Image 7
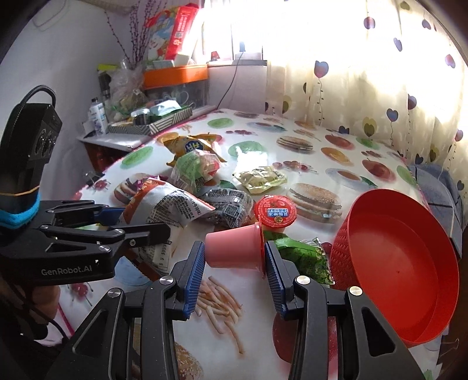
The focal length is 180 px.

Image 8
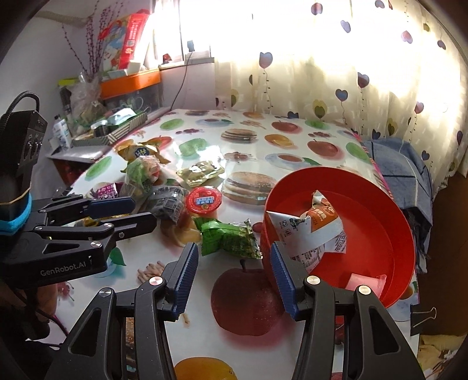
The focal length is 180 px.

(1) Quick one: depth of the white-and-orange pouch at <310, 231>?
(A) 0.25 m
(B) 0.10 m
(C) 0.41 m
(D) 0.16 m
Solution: D
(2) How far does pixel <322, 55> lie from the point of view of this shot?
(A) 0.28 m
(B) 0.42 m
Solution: B
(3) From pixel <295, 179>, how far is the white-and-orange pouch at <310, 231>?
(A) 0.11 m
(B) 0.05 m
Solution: A
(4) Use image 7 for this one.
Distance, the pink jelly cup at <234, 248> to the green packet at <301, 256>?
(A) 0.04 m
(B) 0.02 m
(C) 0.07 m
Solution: C
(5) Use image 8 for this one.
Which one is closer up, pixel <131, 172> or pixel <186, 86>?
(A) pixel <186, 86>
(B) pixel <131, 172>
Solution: B
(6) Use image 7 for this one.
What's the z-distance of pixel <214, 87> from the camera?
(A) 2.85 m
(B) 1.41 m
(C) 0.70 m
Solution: C
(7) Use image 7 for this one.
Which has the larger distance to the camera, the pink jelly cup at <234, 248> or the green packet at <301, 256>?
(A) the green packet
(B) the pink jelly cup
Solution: A
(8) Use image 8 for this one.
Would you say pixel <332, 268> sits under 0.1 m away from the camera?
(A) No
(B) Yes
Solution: A
